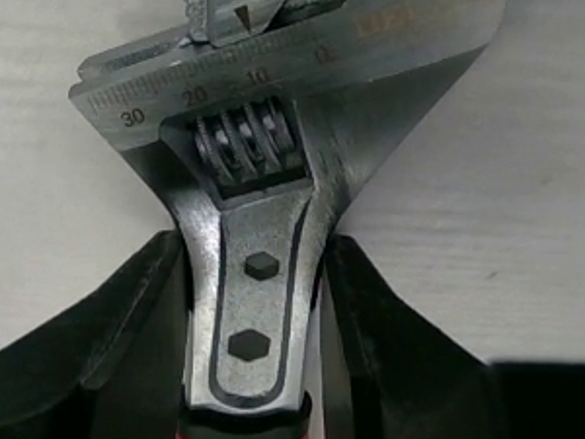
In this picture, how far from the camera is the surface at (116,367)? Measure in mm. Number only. 82
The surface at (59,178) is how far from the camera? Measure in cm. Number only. 15
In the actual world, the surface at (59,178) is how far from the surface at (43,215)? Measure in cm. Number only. 1
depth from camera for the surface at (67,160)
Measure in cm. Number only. 14
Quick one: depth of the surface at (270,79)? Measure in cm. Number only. 12
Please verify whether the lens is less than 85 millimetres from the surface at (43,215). No.
